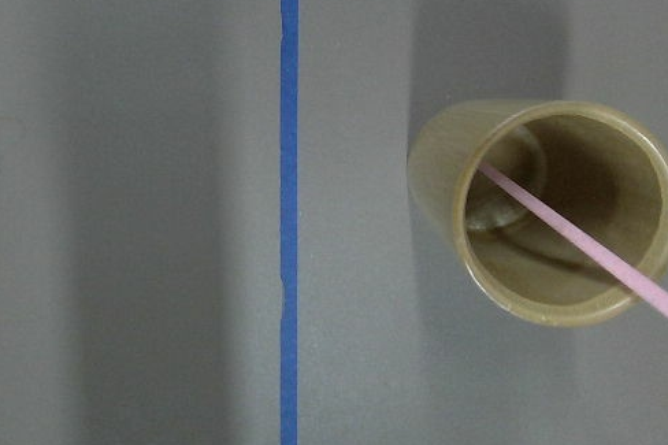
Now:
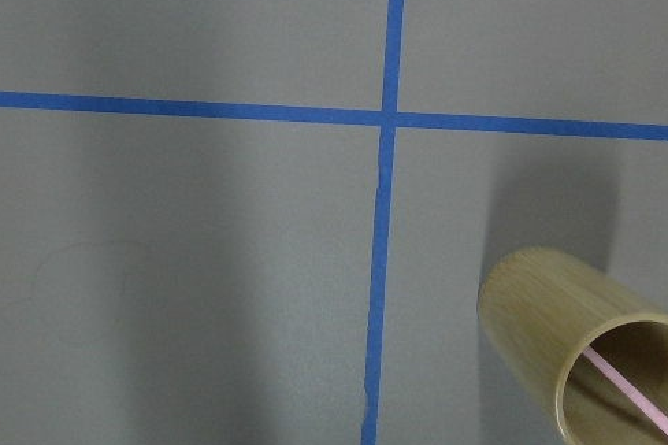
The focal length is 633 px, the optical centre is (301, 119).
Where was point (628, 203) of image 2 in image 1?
[579, 41]
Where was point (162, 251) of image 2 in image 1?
[39, 127]
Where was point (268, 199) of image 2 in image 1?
[156, 60]
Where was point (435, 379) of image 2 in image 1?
[362, 262]
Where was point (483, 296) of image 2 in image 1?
[409, 157]
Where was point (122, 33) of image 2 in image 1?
out of view
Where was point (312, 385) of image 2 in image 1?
[220, 275]
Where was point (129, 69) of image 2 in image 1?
out of view
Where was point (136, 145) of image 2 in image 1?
[2, 7]
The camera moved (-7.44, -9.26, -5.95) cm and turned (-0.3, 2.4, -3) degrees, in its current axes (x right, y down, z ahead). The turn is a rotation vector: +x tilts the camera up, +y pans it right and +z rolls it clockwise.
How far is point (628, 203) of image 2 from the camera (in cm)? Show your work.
Match in image 1: (579, 41)
Lens distortion: small
Without the rotation = (579, 41) rotated by (0.3, -2.4, 3) degrees = (552, 53)
Parallax in y = 53 - 203 = -150 px
Pixels from centre = 53 - 119 = -66 px
Depth = (focal length * move down - pixels from centre * move ahead) / parallax = (633 * (-9.26) - (-66) * (-5.95)) / (-150) = (-5861.58 - 392.7) / (-150) = -6254.28 / (-150) = 41.7 cm
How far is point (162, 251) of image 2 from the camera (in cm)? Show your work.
Match in image 1: (39, 127)
Lens distortion: small
Without the rotation = (39, 127) rotated by (0.3, -2.4, 3) degrees = (7, 109)
Parallax in x = 7 - 162 = -155 px
Pixels from centre = 7 - 301 = -294 px
Depth = (focal length * move right - pixels from centre * move ahead) / parallax = (633 * (-7.44) - (-294) * (-5.95)) / (-155) = (-4709.52 - 1749.3) / (-155) = -6458.82 / (-155) = 41.7 cm
